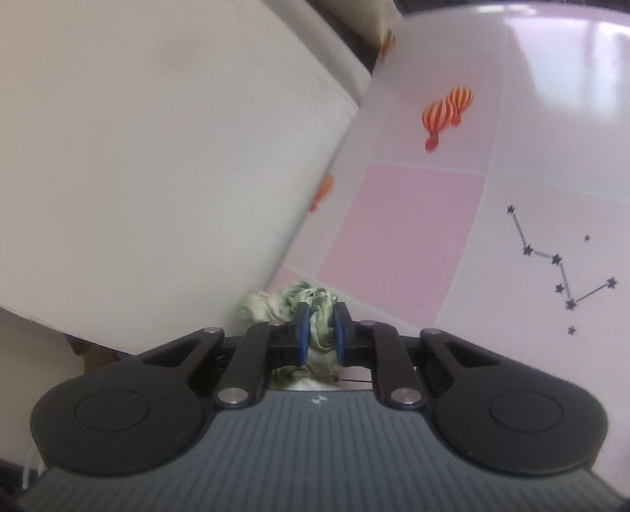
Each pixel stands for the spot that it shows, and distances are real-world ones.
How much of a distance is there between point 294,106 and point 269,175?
5.4 cm

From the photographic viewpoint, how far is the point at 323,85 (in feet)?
0.68

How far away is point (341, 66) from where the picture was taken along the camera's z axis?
0.21 metres

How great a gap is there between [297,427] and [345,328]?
49 mm

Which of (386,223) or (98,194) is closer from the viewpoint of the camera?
(98,194)

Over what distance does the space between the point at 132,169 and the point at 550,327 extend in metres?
0.24

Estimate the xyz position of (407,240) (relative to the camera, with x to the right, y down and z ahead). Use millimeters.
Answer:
(58, 0, 186)

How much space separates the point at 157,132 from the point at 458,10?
12.44 inches

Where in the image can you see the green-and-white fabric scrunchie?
(281, 303)

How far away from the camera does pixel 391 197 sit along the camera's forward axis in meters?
0.21

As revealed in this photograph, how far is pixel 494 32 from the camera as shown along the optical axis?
0.18m

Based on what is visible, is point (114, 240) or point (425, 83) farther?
point (425, 83)

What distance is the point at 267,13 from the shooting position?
15.5 cm

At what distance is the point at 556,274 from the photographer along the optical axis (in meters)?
0.12

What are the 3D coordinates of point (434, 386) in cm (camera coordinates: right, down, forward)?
(3.1, 4.0, 6.8)

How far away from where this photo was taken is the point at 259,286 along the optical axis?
0.23 m

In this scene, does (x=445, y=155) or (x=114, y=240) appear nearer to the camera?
(x=114, y=240)

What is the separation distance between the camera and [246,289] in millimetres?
219
